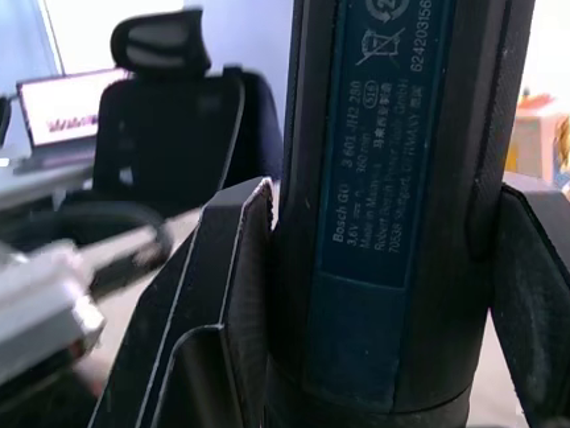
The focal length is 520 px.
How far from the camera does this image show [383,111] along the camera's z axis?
69 mm

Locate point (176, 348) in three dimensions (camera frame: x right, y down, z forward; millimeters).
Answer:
(-12, 15, 61)

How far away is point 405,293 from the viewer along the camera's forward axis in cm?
7.7

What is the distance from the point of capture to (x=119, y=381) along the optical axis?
0.06 m

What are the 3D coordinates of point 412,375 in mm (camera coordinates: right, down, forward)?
(20, 26, 82)

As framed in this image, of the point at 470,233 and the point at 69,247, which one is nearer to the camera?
the point at 470,233

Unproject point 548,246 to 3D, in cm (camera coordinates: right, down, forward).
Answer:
(3.5, 0.4, 6.6)

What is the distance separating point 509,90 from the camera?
0.07 metres

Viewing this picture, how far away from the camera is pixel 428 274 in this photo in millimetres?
75

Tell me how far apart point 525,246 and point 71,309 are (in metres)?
0.12

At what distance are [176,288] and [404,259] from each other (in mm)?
32

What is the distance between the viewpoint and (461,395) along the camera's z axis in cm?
8.9

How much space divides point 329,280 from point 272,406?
0.090ft

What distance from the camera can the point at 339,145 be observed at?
0.07 metres

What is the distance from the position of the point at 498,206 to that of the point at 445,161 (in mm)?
15

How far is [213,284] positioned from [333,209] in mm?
21

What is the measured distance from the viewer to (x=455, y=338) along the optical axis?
0.267ft

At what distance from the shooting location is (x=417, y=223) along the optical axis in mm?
72

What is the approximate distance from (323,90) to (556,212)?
0.04m

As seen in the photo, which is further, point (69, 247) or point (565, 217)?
point (69, 247)
